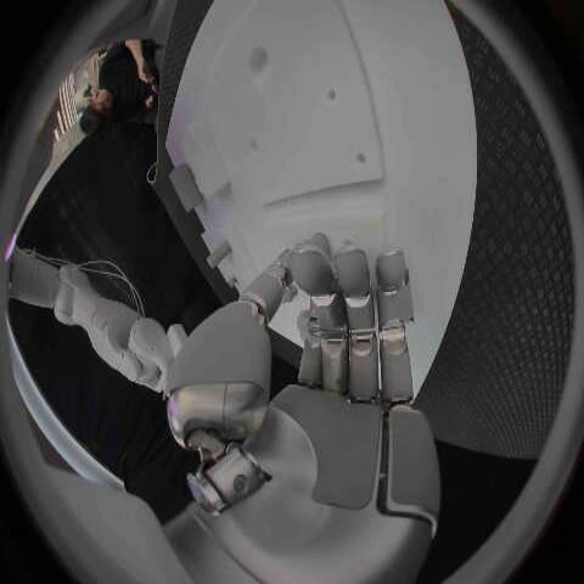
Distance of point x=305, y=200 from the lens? The camera sees point x=305, y=200 at a depth of 120 mm.
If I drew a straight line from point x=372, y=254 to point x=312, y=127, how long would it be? The distance separating point x=372, y=254 and point x=312, y=127 is roughly 73 mm.
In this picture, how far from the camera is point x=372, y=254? Point x=372, y=254 lies at roughly 100 mm from the camera.
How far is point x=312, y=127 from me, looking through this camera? Relative to the camera, point x=312, y=127 sits at a depth of 76 mm.
